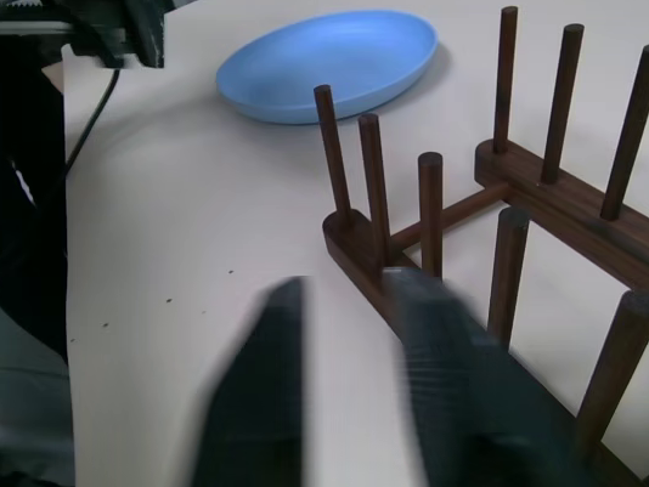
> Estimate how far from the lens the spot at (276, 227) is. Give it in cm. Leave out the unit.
28.5
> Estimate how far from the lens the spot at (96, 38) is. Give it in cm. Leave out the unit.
24.2
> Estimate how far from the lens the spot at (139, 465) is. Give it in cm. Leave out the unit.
19.1
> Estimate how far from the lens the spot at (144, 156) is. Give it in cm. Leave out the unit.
38.2
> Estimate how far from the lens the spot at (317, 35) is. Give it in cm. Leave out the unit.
47.6
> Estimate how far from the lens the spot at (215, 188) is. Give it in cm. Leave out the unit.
32.8
